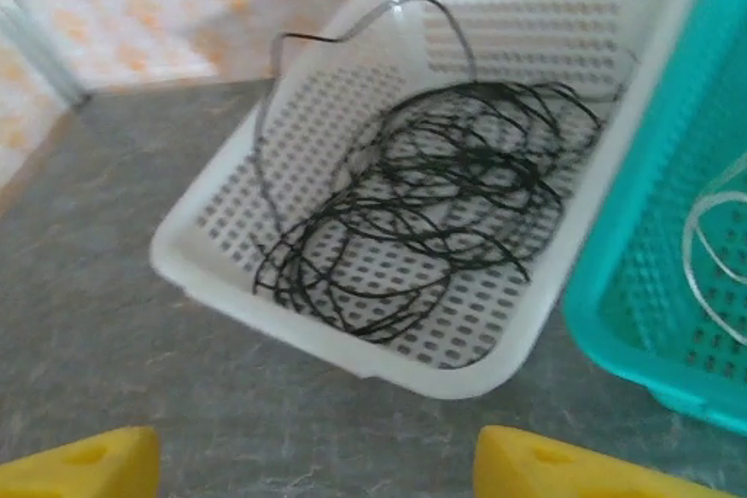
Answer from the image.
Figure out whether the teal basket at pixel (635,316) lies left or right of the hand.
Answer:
right
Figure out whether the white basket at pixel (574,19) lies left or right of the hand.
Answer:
right
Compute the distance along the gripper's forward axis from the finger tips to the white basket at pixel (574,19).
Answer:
approximately 15.6 in
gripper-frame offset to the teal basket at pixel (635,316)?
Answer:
right: 6.4 in, down: 3.5 in and forward: 6.8 in
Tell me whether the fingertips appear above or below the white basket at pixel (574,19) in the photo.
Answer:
below
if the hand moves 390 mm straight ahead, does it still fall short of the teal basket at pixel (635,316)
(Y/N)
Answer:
N
